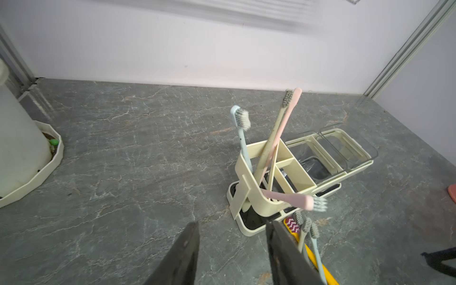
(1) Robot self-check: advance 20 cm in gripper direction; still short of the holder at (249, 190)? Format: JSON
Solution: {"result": false}
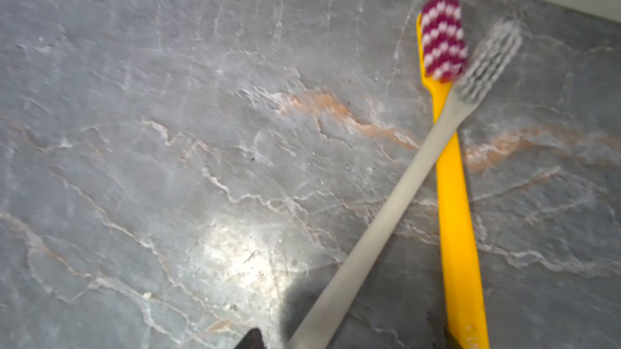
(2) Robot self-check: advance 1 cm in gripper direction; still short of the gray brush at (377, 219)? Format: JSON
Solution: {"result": true}
